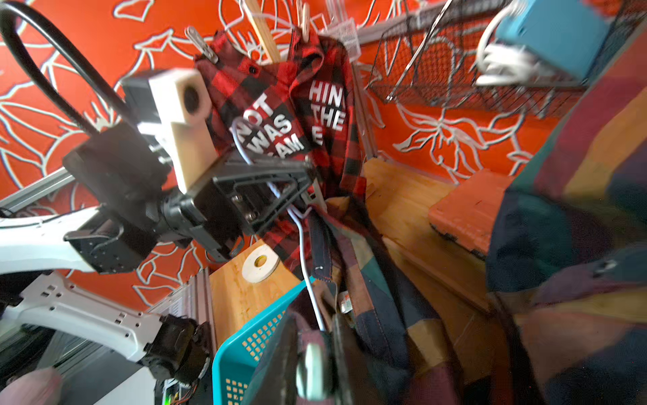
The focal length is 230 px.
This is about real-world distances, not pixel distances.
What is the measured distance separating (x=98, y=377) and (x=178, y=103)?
2.702 ft

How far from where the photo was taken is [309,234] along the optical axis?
26.1 centimetres

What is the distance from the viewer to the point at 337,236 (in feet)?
0.867

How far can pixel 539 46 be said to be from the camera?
0.250 meters

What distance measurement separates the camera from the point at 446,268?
467 millimetres

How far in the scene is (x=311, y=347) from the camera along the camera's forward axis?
7.4 cm

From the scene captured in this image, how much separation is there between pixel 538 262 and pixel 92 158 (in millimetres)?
491

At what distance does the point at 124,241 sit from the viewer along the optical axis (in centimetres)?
24.3

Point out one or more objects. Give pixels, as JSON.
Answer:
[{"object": "white wire hanger", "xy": [302, 246]}]

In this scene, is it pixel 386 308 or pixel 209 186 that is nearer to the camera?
pixel 209 186

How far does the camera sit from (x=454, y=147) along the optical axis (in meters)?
0.602

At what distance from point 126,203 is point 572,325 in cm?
33.8

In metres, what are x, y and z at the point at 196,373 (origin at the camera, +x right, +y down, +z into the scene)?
(-0.251, 0.343, 0.475)

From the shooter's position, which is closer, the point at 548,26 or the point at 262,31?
the point at 548,26

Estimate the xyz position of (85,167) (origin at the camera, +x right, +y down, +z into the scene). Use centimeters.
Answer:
(-19.3, -2.3, 18.9)

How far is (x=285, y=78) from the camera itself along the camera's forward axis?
0.447 m

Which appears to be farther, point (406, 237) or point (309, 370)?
point (406, 237)

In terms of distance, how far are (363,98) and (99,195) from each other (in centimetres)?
77.6
